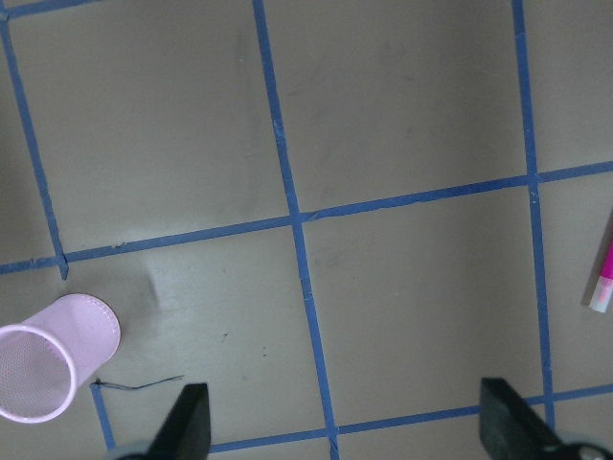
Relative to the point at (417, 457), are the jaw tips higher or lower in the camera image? The jaw tips are higher in the camera image.
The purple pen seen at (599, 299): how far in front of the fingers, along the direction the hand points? The purple pen seen at (599, 299) is 296mm ahead.
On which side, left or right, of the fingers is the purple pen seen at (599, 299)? Right.
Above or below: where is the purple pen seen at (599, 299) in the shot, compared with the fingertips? In the shot, the purple pen seen at (599, 299) is above the fingertips.
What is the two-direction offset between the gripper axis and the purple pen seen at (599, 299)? You'd move 287mm right and 47mm down.
